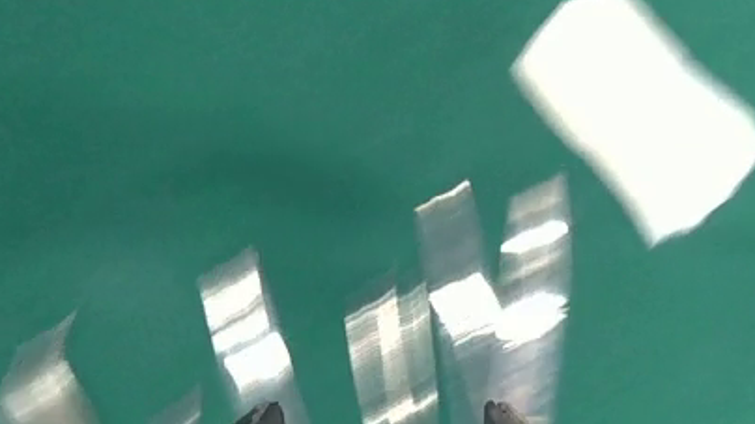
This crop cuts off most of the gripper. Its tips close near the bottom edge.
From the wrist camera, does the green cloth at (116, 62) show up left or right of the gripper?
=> left
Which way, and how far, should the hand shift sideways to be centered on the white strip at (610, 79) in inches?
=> 2.4 inches right
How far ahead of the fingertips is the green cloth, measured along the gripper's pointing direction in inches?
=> approx. 3.0 inches
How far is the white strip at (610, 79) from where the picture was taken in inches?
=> approx. 8.0 inches
